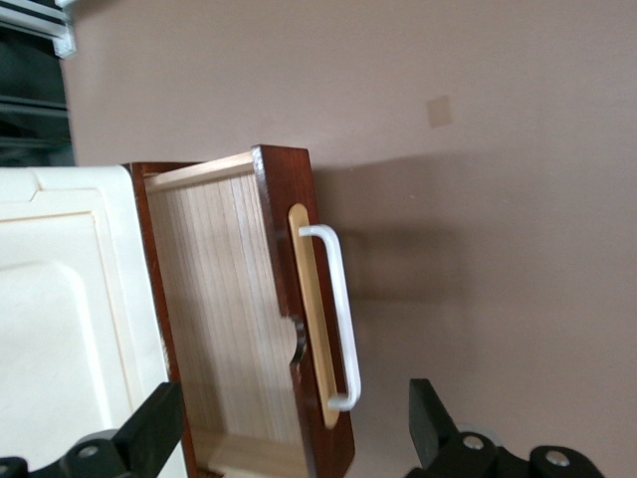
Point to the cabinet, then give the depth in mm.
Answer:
(50, 329), 293 mm

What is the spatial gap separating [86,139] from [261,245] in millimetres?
529

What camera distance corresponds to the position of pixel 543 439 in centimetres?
40.7

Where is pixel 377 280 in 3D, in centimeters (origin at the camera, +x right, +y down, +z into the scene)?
(6.8, 4.4, 47.0)

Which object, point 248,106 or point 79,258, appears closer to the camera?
point 79,258

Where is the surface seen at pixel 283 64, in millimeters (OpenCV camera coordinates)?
(-48, -224, 478)

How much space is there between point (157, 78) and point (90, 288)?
1.311ft

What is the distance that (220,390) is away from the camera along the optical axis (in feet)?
1.469

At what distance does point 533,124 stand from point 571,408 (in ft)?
0.938

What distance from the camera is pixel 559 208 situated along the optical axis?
36.1 centimetres

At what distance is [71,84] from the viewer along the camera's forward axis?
698mm

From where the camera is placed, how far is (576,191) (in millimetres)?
352

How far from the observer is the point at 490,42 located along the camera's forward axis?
364mm

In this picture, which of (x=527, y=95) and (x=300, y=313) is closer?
(x=300, y=313)

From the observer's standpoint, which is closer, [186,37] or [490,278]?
[490,278]

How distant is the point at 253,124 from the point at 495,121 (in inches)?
11.81

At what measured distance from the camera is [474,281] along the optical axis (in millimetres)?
414

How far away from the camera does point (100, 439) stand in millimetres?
106
